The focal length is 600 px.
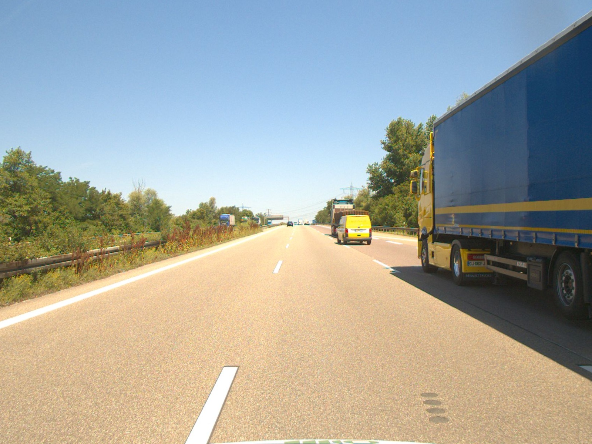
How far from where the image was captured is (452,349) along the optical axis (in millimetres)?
7038

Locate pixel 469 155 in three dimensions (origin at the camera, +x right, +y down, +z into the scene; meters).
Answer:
(3.88, -1.41, 13.32)

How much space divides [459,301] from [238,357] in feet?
18.7

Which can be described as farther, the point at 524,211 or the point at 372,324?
the point at 524,211

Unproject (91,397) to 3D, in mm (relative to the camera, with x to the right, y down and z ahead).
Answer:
(-1807, 1477, 5301)

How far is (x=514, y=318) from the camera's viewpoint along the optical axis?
911 centimetres

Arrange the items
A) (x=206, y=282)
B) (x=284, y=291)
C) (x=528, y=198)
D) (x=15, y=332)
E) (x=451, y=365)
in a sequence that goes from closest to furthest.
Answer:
1. (x=451, y=365)
2. (x=15, y=332)
3. (x=528, y=198)
4. (x=284, y=291)
5. (x=206, y=282)

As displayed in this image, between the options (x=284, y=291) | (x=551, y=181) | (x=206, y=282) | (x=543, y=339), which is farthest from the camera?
(x=206, y=282)

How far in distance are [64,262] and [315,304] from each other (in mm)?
7998

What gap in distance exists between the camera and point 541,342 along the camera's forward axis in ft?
24.0

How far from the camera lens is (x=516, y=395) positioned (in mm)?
5170

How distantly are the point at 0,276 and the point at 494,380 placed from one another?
10306mm

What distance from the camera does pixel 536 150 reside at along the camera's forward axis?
9.72 meters

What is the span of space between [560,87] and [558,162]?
41.1 inches

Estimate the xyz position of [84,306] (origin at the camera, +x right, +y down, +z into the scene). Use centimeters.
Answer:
(-394, 150, 1114)

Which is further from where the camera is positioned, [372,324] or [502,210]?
[502,210]

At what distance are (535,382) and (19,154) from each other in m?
64.2

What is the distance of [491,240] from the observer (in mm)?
13076

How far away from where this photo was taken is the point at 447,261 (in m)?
15.4

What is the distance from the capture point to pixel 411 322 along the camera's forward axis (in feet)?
29.0

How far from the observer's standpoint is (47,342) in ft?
25.8

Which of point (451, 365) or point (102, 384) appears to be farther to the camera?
point (451, 365)

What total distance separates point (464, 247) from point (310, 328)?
21.5 ft
